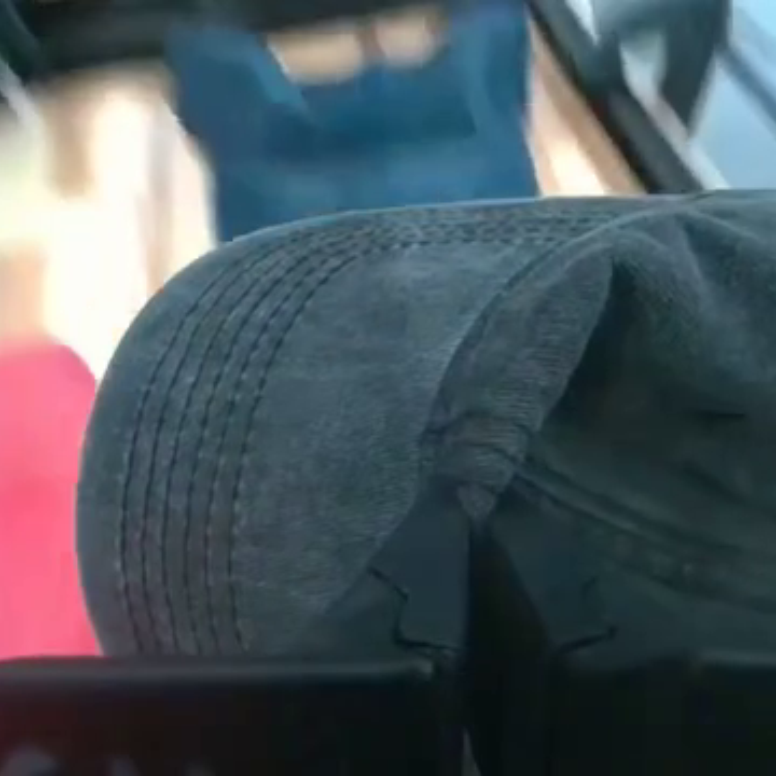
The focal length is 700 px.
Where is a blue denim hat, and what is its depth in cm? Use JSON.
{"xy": [397, 136], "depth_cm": 32.7}
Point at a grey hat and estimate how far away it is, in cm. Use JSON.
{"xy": [695, 376], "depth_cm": 12.2}
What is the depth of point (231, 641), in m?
0.116
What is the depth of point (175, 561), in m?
0.117
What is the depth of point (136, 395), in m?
0.125
